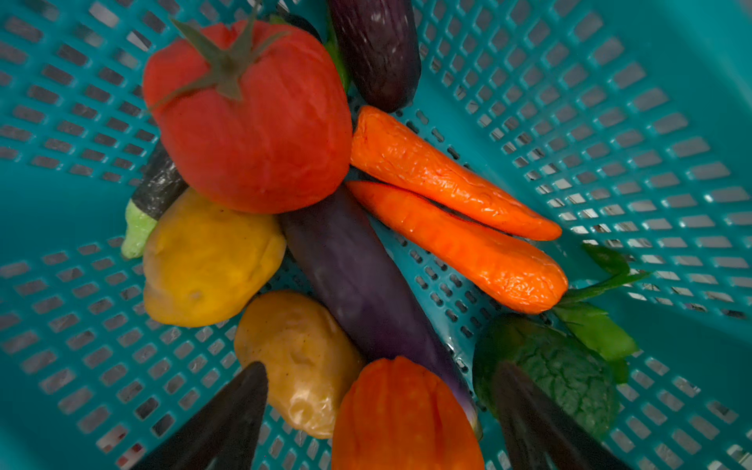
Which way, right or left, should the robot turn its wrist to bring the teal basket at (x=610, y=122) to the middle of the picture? right
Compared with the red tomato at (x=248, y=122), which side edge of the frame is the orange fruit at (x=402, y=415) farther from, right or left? left
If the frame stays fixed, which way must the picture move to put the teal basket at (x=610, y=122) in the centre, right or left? left
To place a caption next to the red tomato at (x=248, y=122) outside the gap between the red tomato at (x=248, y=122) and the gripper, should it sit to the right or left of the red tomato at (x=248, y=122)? left
